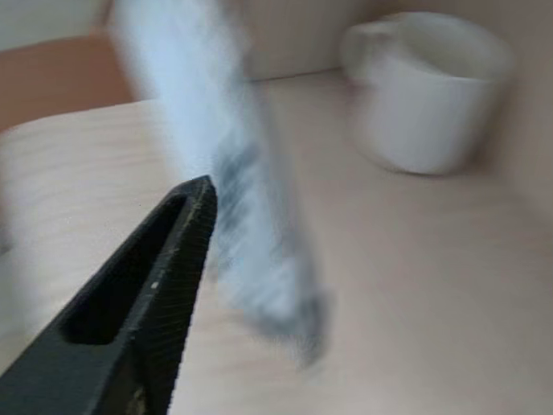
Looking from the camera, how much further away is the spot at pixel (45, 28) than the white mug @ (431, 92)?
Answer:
1513 millimeters.
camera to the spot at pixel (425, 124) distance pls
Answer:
363 millimeters.
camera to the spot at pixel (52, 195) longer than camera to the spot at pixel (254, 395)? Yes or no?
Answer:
Yes.
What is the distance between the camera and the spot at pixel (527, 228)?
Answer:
375 millimeters.
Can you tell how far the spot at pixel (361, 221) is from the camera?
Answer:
371 millimeters.
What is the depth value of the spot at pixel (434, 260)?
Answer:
347 millimeters.
